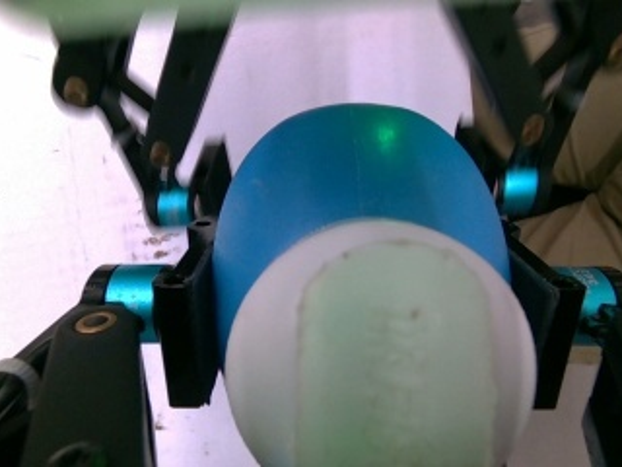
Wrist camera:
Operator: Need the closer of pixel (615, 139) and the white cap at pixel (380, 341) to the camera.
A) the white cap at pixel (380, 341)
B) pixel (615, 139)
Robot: A) the white cap at pixel (380, 341)
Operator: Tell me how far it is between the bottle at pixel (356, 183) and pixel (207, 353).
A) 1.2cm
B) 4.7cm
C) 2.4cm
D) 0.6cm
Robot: B) 4.7cm
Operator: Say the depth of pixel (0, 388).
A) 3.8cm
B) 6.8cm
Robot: B) 6.8cm
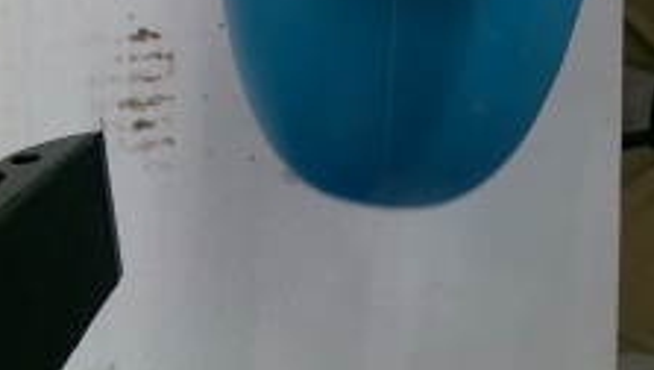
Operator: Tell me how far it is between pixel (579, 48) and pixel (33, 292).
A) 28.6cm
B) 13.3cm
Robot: A) 28.6cm
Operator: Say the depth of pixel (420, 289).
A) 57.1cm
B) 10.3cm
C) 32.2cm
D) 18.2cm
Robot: C) 32.2cm
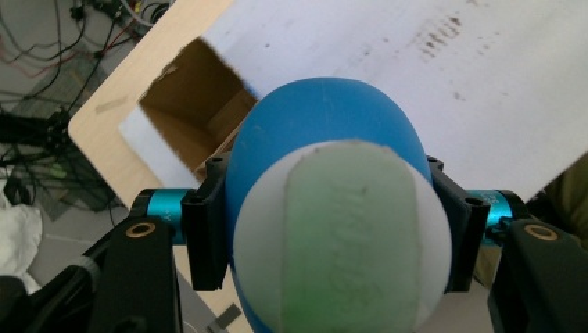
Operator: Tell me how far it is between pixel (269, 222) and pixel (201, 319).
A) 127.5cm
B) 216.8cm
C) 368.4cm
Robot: A) 127.5cm
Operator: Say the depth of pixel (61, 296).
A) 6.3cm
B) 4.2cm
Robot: A) 6.3cm
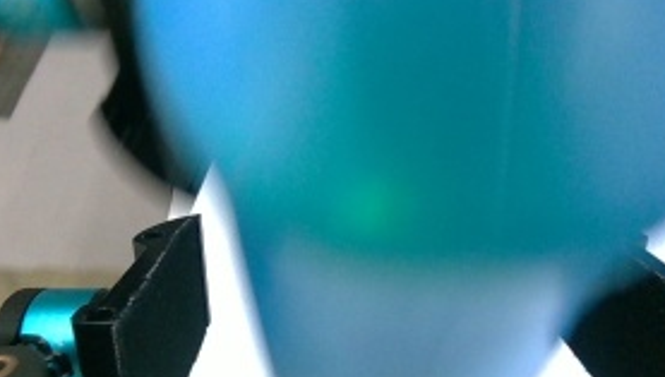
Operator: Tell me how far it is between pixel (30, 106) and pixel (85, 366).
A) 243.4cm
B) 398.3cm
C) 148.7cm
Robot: C) 148.7cm
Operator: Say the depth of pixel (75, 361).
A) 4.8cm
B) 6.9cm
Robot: B) 6.9cm
